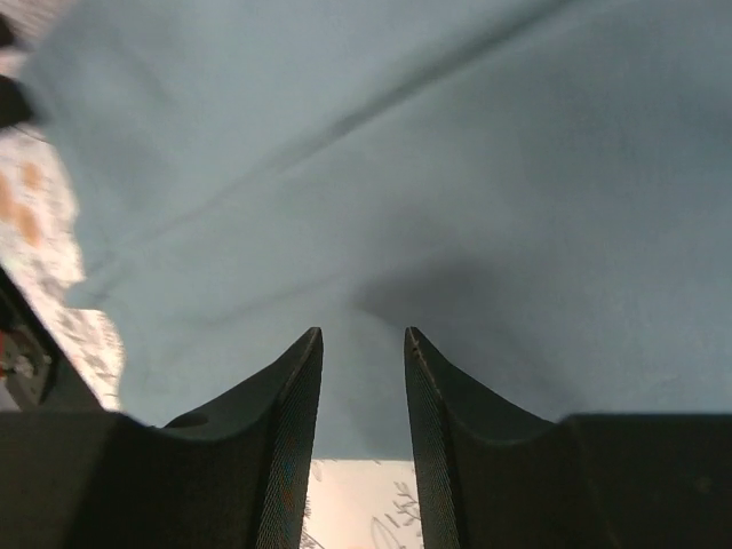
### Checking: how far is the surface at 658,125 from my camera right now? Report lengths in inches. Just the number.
4.4

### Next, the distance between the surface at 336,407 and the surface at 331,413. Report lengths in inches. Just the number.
0.2

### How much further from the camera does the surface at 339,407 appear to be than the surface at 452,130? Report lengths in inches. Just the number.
2.3

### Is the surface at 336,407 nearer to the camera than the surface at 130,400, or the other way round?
surface at 336,407

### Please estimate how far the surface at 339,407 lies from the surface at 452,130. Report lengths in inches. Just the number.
4.9

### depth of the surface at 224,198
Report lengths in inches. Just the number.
7.9

